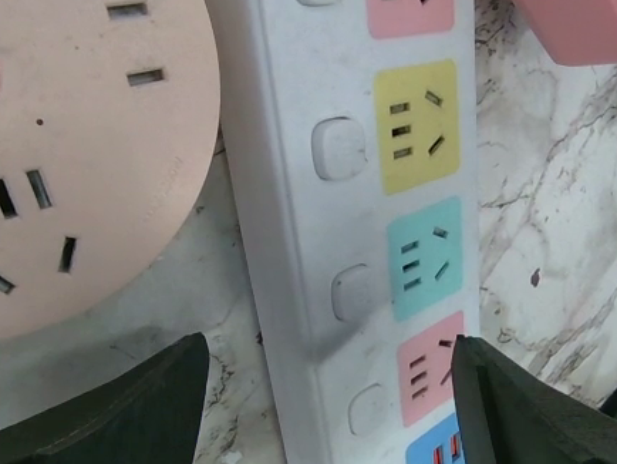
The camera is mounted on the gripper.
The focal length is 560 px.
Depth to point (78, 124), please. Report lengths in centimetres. 12 centimetres
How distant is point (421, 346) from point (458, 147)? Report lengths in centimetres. 7 centimetres
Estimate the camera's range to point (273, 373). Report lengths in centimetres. 18 centimetres
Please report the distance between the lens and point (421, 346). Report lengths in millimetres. 183 millimetres
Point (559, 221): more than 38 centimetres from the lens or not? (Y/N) N
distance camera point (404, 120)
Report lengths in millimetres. 159 millimetres
